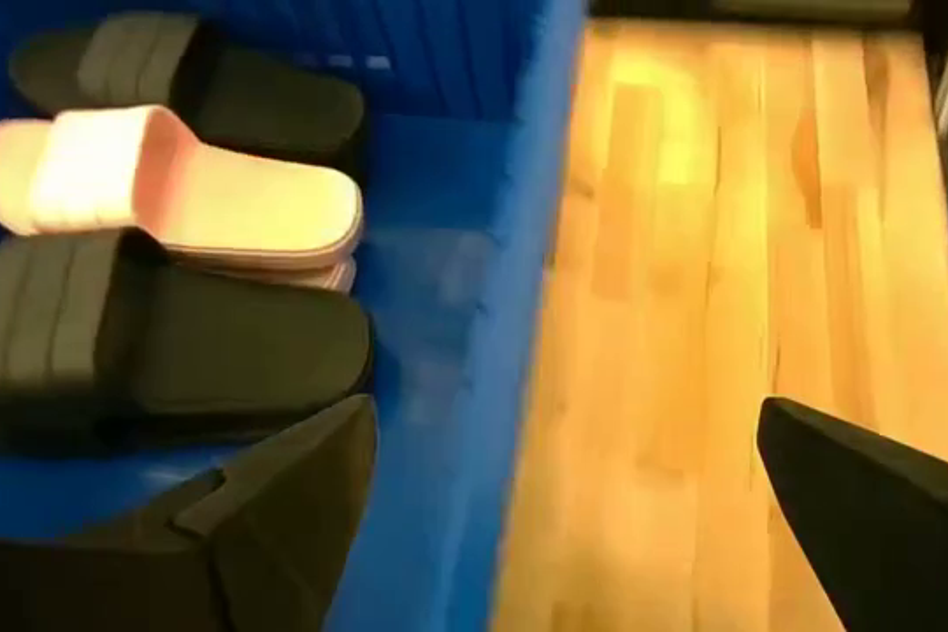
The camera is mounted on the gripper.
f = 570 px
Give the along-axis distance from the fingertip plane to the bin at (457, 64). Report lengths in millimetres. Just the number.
390
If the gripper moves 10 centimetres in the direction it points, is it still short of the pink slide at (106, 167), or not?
Yes.
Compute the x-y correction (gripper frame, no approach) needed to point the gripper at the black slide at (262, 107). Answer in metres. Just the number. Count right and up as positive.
[-0.208, 0.061]
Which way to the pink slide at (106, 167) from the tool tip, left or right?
left
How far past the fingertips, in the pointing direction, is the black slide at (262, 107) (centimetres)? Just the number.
36.4
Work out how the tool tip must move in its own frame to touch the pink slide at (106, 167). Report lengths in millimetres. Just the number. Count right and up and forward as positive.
[-276, 25, 275]
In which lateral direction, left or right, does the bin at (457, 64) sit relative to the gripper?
left
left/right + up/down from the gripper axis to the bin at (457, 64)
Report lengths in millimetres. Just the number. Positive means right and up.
[-60, 93]
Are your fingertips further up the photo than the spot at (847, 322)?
No.
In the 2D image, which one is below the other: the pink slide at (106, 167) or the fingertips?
The fingertips.
